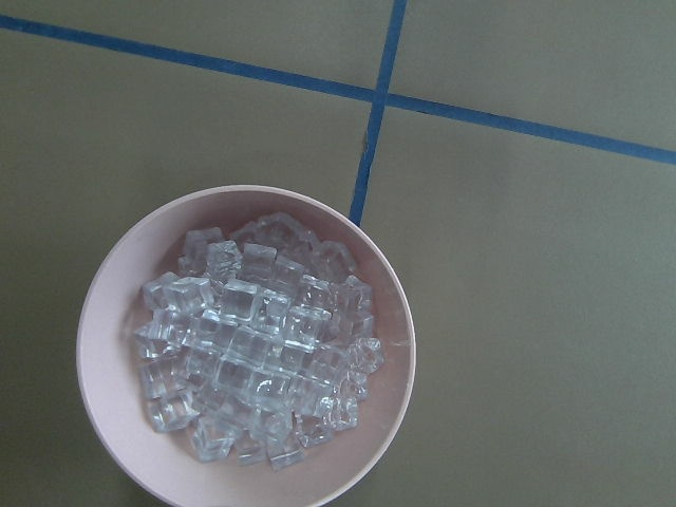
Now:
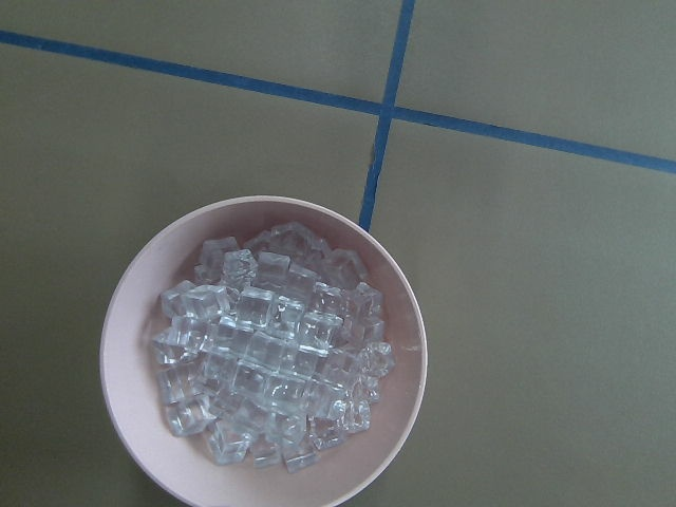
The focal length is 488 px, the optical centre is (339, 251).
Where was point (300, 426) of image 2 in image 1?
[285, 423]
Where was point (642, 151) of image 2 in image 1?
[645, 142]
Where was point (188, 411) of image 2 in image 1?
[170, 407]
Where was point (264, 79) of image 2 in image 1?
[253, 64]
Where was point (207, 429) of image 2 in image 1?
[191, 425]
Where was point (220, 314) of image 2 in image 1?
[203, 307]
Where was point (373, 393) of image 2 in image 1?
[361, 390]
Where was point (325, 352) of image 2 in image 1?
[312, 347]
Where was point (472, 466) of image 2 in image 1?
[464, 464]
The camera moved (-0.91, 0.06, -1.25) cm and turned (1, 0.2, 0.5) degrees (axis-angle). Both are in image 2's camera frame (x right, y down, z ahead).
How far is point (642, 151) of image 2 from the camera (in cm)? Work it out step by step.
In image 1: (645, 142)
Lens distortion: small
With the camera's turn undone = (645, 142) rotated by (-1, -0.2, -0.5) degrees = (641, 148)
Parallax in y = 148 - 151 = -3 px, too small to triangulate
Depth by eye: about 40.3 cm
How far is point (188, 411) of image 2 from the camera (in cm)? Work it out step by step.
In image 1: (170, 407)
Lens distortion: small
With the camera's turn undone = (170, 407) rotated by (-1, -0.2, -0.5) degrees = (169, 418)
Parallax in x = 169 - 188 = -19 px
Pixels from centre = 169 - 339 = -170 px
Depth = (focal length * move right - pixels from centre * move ahead) / parallax = (488 * (-0.91) - (-170) * (-1.25)) / (-19) = (-444.08 - 212.5) / (-19) = -656.58 / (-19) = 34.6 cm
